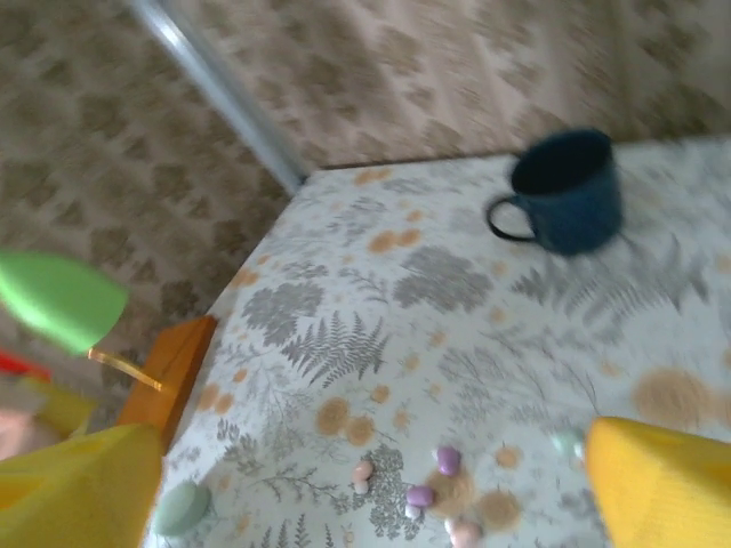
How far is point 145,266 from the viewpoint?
726mm

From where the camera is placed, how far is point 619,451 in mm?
82

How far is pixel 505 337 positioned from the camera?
407 millimetres

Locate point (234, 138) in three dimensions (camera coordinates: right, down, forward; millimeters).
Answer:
(-244, -246, 810)

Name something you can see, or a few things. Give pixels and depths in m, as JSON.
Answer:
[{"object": "wireless bluetooth earbuds", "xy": [448, 459], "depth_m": 0.349}]

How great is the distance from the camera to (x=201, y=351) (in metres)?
0.644

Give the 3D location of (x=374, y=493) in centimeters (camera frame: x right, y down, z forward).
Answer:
(0.4, 18.7, 37.7)

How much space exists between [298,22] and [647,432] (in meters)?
0.648

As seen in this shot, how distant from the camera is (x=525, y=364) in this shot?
37.9 centimetres

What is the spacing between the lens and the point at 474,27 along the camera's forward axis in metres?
0.473

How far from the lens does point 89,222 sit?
66.3 cm

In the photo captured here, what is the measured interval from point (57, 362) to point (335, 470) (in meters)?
0.493

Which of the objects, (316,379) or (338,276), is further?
(338,276)

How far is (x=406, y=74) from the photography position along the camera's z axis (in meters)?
0.573

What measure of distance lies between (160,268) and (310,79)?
393 millimetres

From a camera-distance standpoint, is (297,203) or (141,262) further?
(297,203)

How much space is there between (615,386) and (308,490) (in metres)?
0.280

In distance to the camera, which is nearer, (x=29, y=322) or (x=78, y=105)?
(x=29, y=322)
